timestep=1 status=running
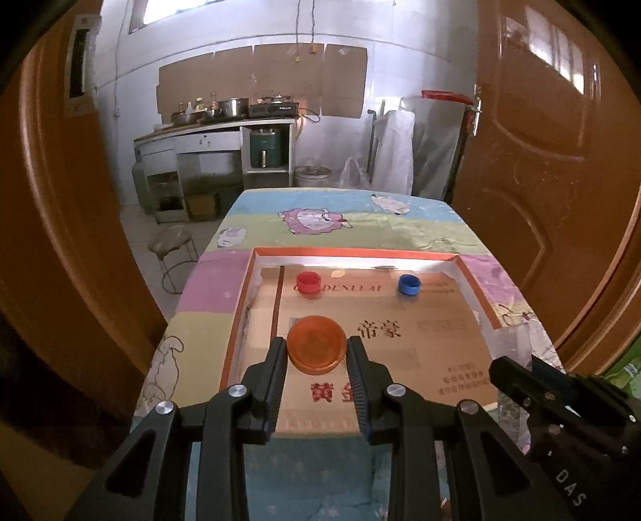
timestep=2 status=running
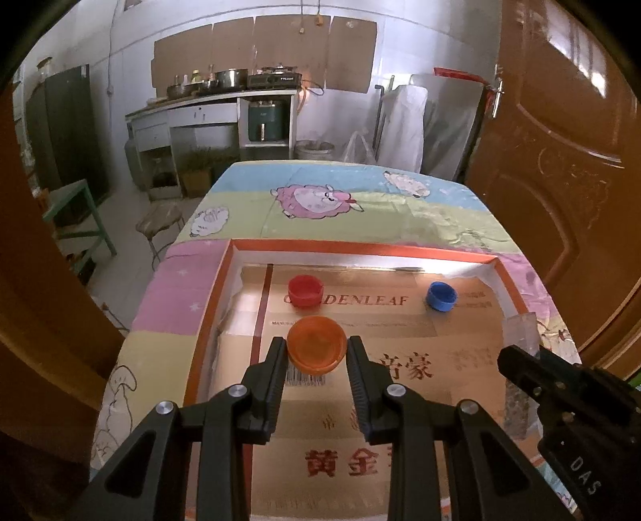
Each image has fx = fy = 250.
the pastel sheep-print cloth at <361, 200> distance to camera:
35.3 cm
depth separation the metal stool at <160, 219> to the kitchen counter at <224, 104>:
15.5 cm
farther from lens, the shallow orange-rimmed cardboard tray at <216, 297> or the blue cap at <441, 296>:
The blue cap
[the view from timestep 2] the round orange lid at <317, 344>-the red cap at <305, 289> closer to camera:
The round orange lid
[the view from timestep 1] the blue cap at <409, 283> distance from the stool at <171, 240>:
115.8 cm
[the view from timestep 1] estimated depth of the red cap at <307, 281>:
29.8 cm
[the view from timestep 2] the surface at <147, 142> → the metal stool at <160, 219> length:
85.9 cm
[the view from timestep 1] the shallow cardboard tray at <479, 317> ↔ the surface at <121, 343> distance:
41.0 cm
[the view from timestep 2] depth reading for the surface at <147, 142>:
121.0 cm
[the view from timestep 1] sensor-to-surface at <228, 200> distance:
171.0 cm
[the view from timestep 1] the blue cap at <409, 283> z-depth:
30.1 cm
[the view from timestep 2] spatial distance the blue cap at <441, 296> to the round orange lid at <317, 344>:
15.2 cm
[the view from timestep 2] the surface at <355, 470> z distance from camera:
12.3 cm
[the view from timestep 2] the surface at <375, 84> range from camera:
140.5 cm
